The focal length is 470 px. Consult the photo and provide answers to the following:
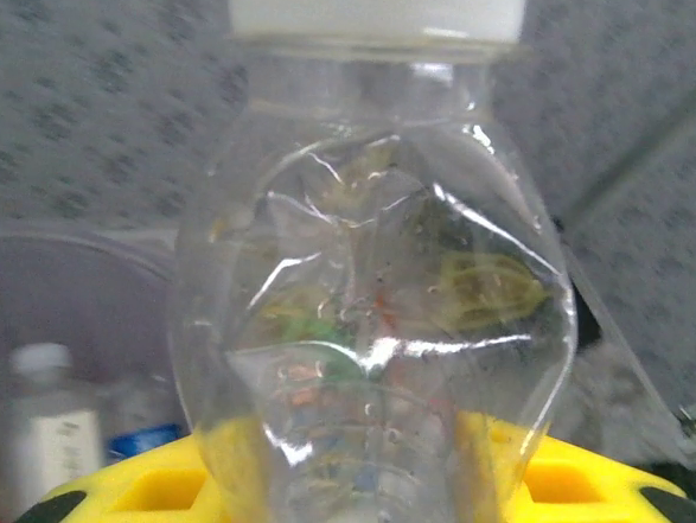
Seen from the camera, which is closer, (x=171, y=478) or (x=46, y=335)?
(x=171, y=478)

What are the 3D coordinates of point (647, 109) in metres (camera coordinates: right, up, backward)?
(0.490, 0.248, -0.752)

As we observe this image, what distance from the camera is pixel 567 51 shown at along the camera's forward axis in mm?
596

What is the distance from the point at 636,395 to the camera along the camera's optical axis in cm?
74.5

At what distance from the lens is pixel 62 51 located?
16.45 inches

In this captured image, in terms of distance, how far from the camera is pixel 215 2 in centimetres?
42.2

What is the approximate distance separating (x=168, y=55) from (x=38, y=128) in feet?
0.518

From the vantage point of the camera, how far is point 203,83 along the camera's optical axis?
48.5 cm

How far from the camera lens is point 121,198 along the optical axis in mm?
586

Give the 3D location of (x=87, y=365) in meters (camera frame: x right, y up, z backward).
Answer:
(-0.201, -0.081, -0.357)

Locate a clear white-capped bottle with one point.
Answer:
(369,338)

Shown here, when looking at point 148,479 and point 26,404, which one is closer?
point 148,479

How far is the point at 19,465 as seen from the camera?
0.290 meters

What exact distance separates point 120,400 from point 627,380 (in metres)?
0.759

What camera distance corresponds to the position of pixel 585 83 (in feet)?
2.153

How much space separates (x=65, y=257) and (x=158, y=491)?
0.254 m

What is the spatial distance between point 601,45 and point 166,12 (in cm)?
53.1

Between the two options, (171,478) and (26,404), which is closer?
(171,478)
